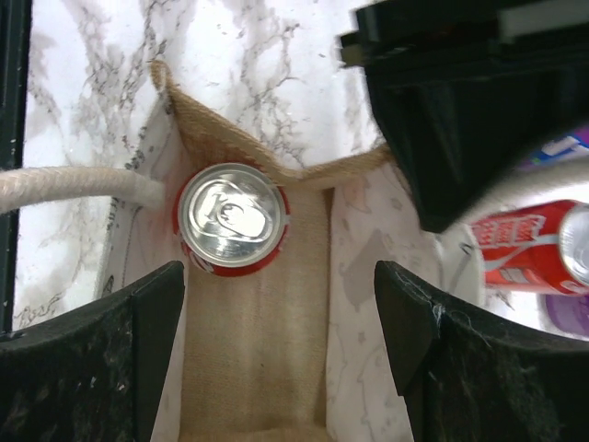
<question>Range to pixel 355,109 in cm?</question>
<answer>Close to 33.3 cm.</answer>
<question>what depth is the red beverage can seen at 233,219 at
Measure in cm.</question>
<answer>Looks like 18.6 cm.</answer>
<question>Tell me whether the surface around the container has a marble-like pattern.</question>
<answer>Yes, the surface is white with grey marble-like veins.</answer>
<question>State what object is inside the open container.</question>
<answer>A beverage can is standing inside the open container.</answer>
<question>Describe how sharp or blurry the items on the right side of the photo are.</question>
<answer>The items on the right side look blurry and out of focus.</answer>
<question>Estimate how far from the lens pixel 505,203 is. Measure in cm.</question>
<answer>About 14.5 cm.</answer>
